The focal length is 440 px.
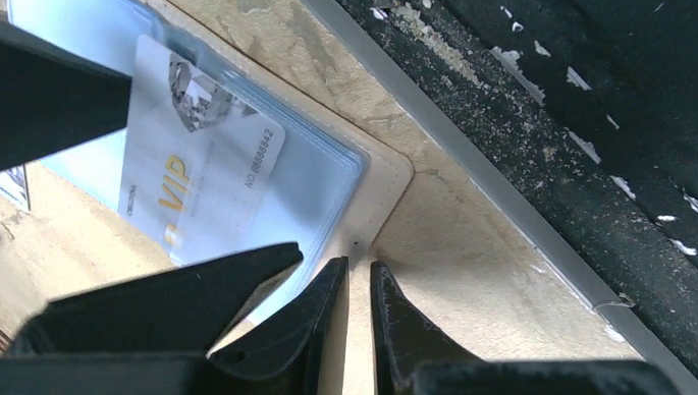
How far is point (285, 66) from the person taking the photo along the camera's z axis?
0.435 ft

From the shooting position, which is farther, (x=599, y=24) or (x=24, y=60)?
(x=24, y=60)

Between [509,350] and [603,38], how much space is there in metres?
0.102

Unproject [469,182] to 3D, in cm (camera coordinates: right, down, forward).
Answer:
(3.4, -0.4, 12.2)

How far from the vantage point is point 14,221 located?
10.82 inches

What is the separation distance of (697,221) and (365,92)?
89 millimetres

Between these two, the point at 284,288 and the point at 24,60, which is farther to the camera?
the point at 284,288

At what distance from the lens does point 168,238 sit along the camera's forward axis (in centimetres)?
17.9

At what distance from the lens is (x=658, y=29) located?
0.269ft

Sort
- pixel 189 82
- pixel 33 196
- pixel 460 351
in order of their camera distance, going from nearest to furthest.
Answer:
pixel 460 351
pixel 189 82
pixel 33 196

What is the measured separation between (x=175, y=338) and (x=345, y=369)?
12.2 cm

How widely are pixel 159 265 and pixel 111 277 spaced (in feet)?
0.165

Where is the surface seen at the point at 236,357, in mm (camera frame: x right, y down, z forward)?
(-18, 26, 72)

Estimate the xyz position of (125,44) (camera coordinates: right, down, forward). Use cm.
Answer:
(-7.4, -5.1, 15.0)

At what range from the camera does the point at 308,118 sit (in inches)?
5.36

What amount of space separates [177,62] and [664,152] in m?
0.137

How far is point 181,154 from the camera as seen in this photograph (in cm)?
15.5

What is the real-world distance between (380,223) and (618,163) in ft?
0.234

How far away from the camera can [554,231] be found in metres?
0.133

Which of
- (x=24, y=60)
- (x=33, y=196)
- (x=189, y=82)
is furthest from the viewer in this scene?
(x=33, y=196)

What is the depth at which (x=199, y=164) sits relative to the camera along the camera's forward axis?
0.153m

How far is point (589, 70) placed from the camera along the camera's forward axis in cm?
9.2

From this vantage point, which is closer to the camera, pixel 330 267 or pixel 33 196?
pixel 330 267
